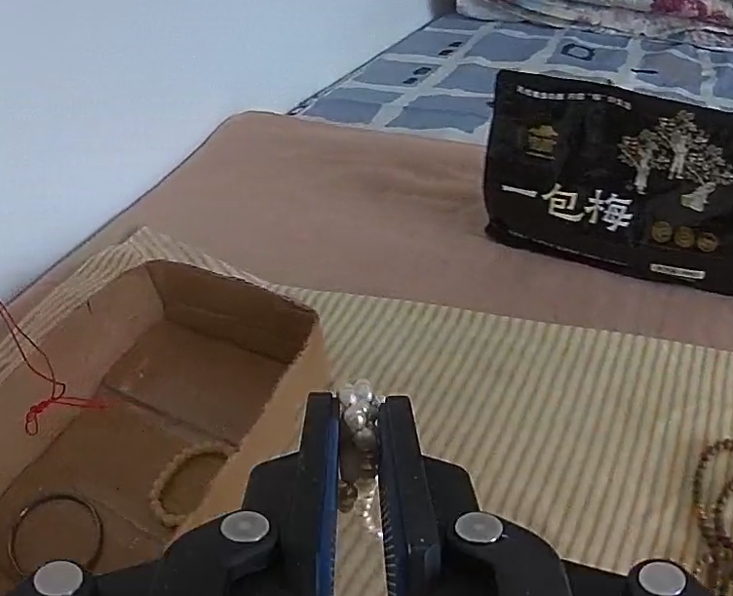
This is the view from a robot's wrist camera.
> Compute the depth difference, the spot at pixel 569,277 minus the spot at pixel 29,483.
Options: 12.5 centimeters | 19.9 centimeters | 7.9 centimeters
12.5 centimeters
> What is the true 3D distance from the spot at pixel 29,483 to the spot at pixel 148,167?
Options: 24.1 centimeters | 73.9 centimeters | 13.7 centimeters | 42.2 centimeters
42.2 centimeters
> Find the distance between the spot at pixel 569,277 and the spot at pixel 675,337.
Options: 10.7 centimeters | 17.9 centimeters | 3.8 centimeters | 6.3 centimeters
10.7 centimeters
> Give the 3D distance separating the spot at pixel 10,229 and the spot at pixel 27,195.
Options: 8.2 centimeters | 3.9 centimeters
3.9 centimeters
